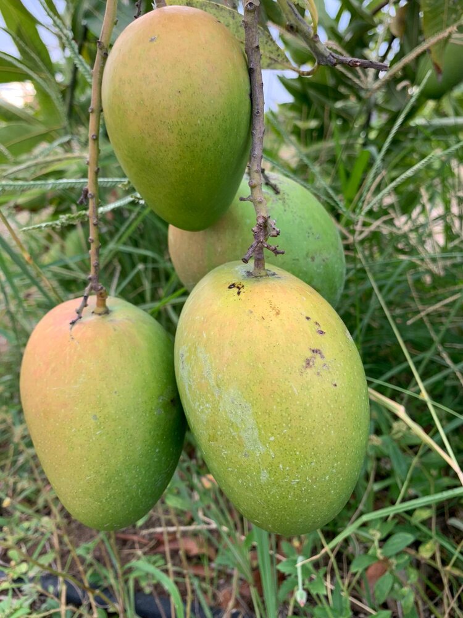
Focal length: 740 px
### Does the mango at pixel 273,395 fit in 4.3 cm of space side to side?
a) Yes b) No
b

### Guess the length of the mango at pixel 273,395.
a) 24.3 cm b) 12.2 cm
b

